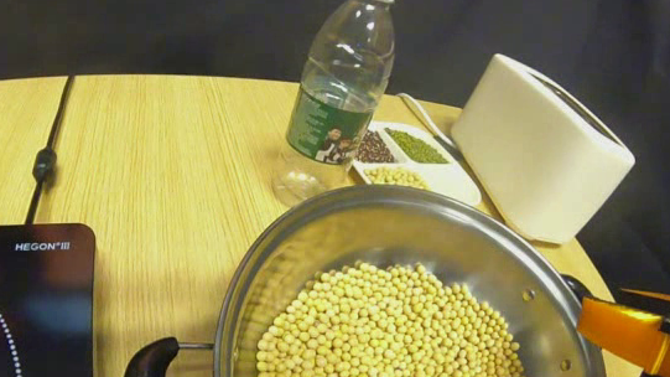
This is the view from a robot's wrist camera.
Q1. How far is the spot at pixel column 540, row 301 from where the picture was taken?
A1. Its depth is about 28.7 centimeters.

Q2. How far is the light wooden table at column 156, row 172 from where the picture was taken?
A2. Its depth is about 33.2 centimeters.

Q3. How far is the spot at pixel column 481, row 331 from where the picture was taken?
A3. Its depth is about 28.9 centimeters.

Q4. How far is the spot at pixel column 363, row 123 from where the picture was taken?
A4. Its depth is about 30.5 centimeters.

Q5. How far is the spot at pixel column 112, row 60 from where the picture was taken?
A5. Its depth is about 48.0 centimeters.

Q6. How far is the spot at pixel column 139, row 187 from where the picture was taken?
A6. Its depth is about 31.0 centimeters.

